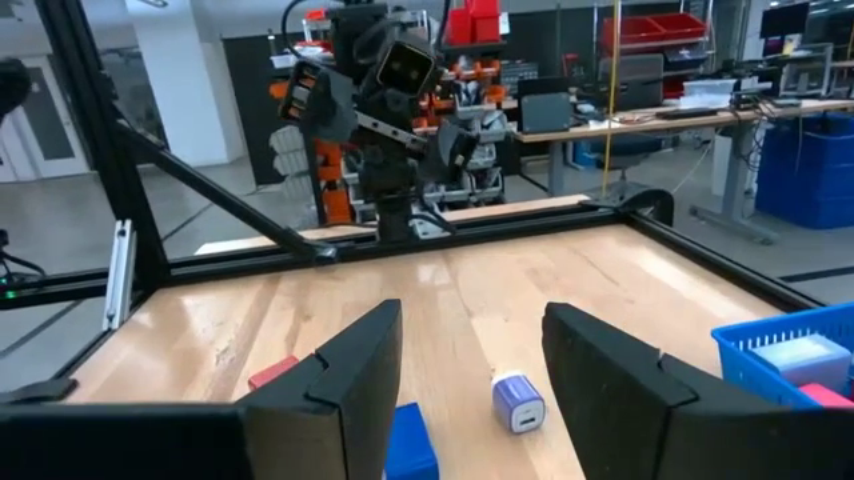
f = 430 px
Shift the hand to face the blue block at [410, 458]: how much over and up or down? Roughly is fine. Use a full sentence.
In the plane normal to the approach direction, the tool must move to align with the blue block at [410, 458] by 23 mm to the left and 180 mm down.
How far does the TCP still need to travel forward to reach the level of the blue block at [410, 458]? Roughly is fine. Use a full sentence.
The approach depth from the fingertips to the blue block at [410, 458] is about 122 mm.
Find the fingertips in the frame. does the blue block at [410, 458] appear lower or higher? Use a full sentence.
The blue block at [410, 458] is lower in the frame.
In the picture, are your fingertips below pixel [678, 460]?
No.
